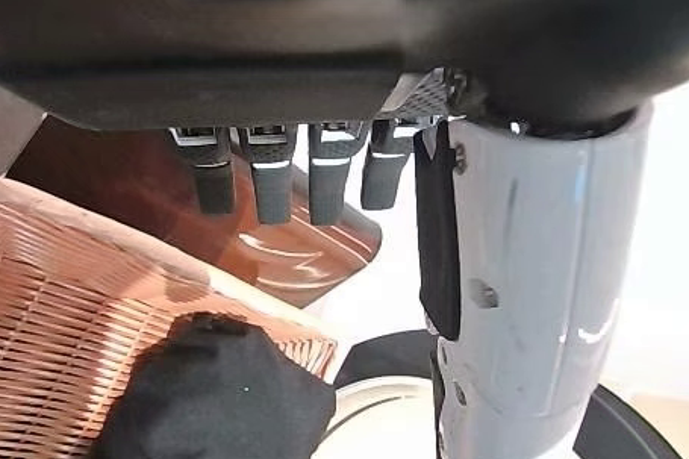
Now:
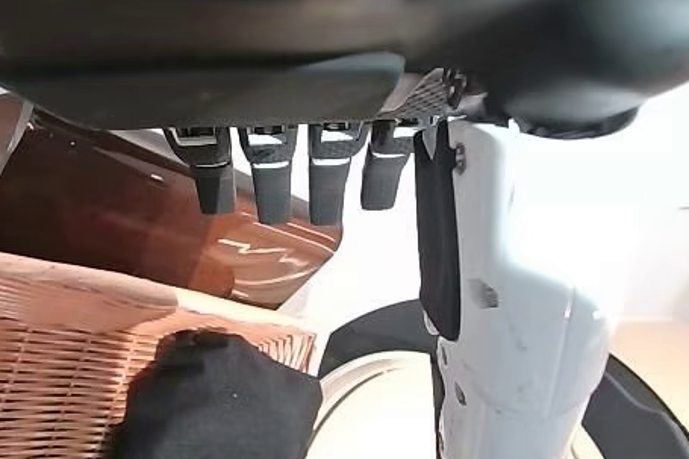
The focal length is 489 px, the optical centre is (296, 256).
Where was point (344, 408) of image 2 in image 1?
[353, 425]
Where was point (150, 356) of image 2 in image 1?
[163, 333]
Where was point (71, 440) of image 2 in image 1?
[67, 404]
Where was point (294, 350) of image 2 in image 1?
[312, 355]
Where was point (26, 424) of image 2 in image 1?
[24, 378]
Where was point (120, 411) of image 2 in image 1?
[122, 383]
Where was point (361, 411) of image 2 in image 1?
[366, 433]
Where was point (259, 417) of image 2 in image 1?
[266, 417]
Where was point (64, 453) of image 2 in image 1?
[56, 416]
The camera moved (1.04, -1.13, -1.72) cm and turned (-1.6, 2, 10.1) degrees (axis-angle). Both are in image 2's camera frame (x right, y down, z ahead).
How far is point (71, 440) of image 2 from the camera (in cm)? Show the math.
Same point in image 1: (67, 404)
Lens distortion: small
Without the rotation = (67, 404) rotated by (1.6, -2, -10.1) degrees = (77, 431)
Disparity in y = 431 - 440 = -9 px, too small to triangulate
Estimated depth ~ 28.6 cm
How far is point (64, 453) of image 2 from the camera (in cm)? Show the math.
Same point in image 1: (56, 416)
Lens distortion: small
Without the rotation = (56, 416) rotated by (1.6, -2, -10.1) degrees = (68, 445)
Disparity in y = 445 - 453 = -8 px, too small to triangulate
Estimated depth ~ 28.5 cm
